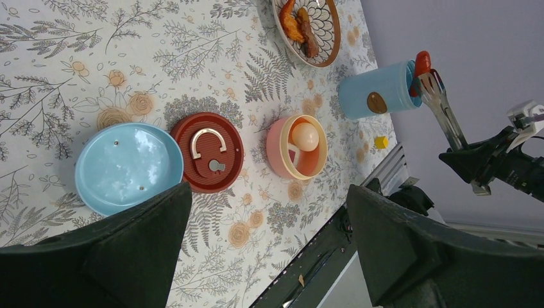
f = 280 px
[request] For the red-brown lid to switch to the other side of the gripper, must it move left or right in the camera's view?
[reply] Right
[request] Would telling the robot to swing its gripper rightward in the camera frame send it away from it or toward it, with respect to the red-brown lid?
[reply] Away from it
